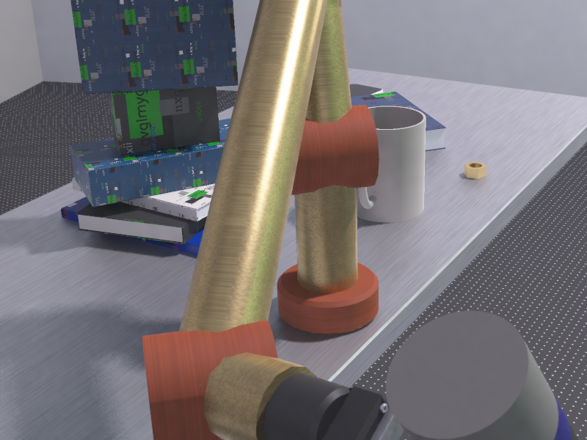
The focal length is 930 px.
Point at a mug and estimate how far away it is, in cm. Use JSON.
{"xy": [396, 166], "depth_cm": 106.5}
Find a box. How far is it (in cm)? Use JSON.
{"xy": [163, 119], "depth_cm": 106.7}
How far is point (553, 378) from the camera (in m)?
2.229
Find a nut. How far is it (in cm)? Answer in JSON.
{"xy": [475, 170], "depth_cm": 120.3}
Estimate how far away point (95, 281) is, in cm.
98.3
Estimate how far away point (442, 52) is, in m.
4.197
